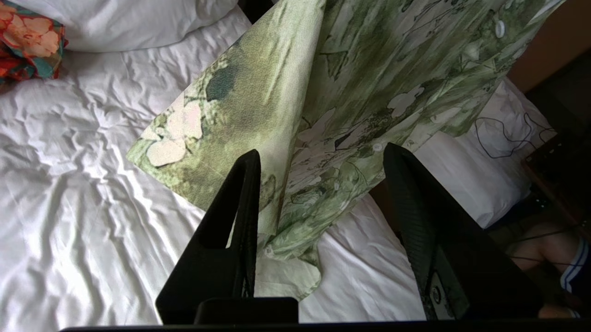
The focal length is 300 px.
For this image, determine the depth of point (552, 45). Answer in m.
Approximately 2.051 m.
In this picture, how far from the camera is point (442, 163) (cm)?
Approximately 120.5 cm.
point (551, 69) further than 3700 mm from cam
No.
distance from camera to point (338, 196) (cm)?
Approximately 44.8 cm.
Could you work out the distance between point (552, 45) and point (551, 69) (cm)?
Approximately 18.4 cm.
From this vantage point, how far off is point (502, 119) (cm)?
Approximately 130.3 cm.
